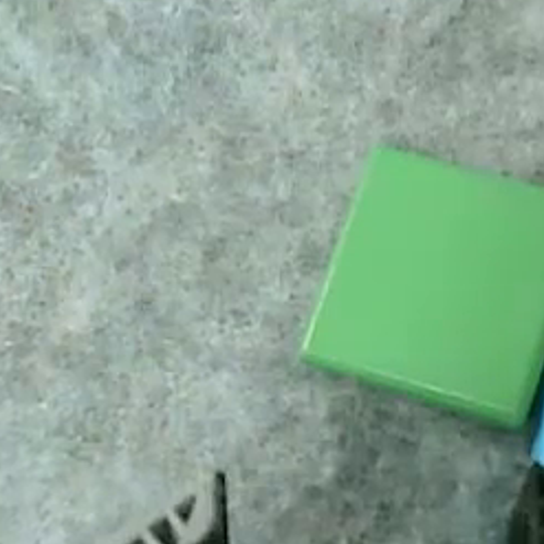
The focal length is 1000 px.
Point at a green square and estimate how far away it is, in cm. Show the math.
Position in the image: (448, 285)
Endpoints: (411, 393), (482, 173)
Size in pixels = sqrt((482 - 411)^2 + (393 - 173)^2) = 231 px
Physical size: about 3.2 cm
Depth = focal length * physical size / size in pixels = 1000 * 3.2 / 231 = 13.9 cm
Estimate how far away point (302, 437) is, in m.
0.142
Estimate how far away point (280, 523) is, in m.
0.140
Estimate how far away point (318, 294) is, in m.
0.146
